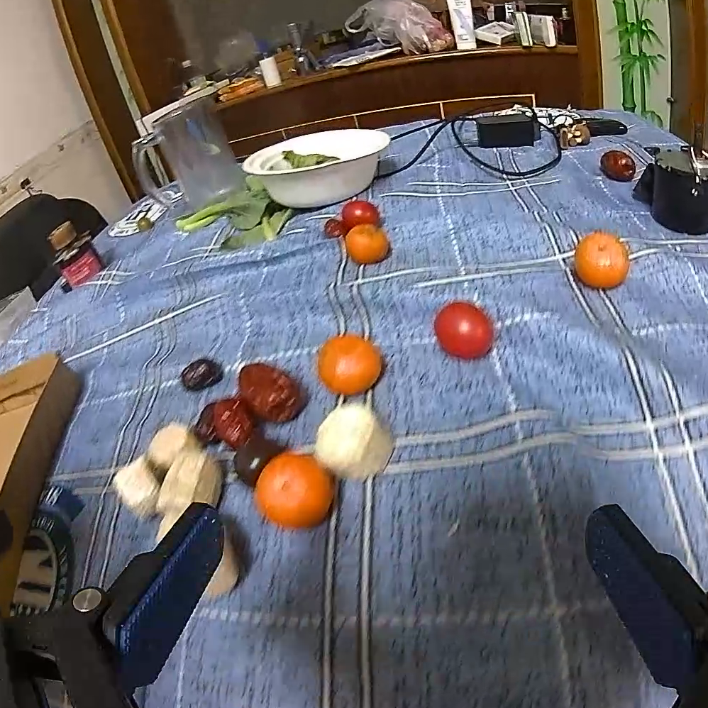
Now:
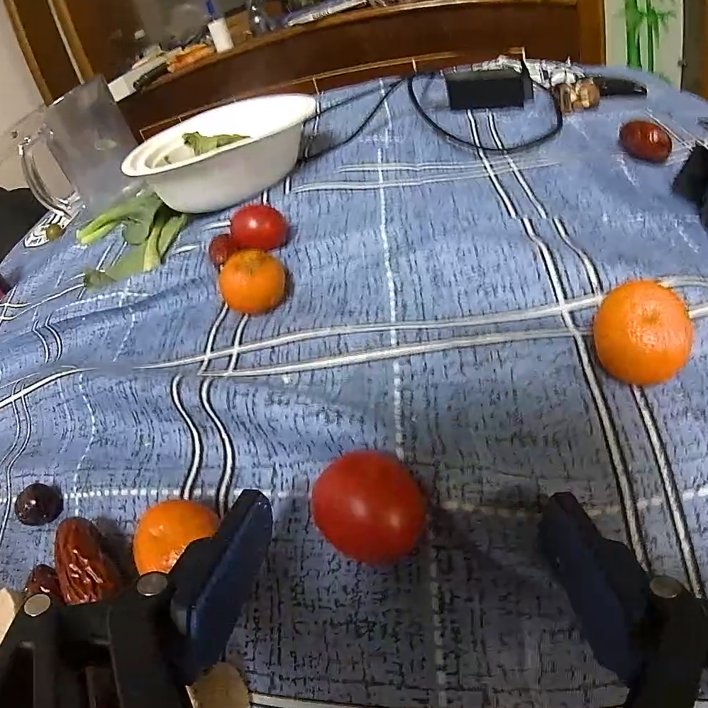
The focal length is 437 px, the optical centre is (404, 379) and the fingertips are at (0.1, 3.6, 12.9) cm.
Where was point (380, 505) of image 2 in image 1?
[474, 324]
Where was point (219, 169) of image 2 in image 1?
[320, 178]
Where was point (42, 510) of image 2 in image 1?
[208, 376]
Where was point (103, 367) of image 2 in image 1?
[256, 291]
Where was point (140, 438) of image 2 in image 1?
[294, 329]
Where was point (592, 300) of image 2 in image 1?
[574, 251]
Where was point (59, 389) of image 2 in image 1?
[216, 306]
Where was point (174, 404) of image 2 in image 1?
[330, 300]
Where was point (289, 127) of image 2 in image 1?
[372, 153]
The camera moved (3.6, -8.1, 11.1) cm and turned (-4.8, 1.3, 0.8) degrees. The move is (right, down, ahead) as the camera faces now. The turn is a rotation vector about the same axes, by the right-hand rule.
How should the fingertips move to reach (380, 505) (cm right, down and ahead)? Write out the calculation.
Same point in image 1: (474, 324)
Lens distortion: small
Corrected for the turn = (474, 324) rotated by (4.8, -1.3, -0.8) degrees = (464, 286)
Parallax in y = 286 - 505 = -219 px
Pixels from centre = 286 - 379 = -93 px
Depth = (focal length * move down - pixels from centre * move ahead) / parallax = (437 * (-8.1) - (-93) * 11.1) / (-219) = (-3539.7 - (-1032.3)) / (-219) = -2507.4 / (-219) = 11.4 cm
Right of the camera = (x - centre x) * depth / focal length = (380 - 404) * 11.4 / 437 = -0.6 cm
Down from the camera = (y - centre y) * depth / focal length = (505 - 379) * 11.4 / 437 = 3.3 cm
Offset = (right, down, depth) - fingertips = (-0.6, 3.3, 11.4) - (0.1, 3.6, 12.9) = (-0.7, -0.3, -1.5) cm
Between the fingers? yes
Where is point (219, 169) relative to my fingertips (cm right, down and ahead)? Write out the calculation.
Same point in image 1: (320, 178)
Lens distortion: too large to triangulate
Estimated depth ≈ 23.8 cm
Right of the camera ≈ -11.8 cm
Down from the camera ≈ -13.4 cm
Offset = (right, down, depth) - fingertips = (-11.8, -13.4, 23.8) - (0.1, 3.6, 12.9) = (-11.9, -17.0, 10.9) cm
Between the fingers? no
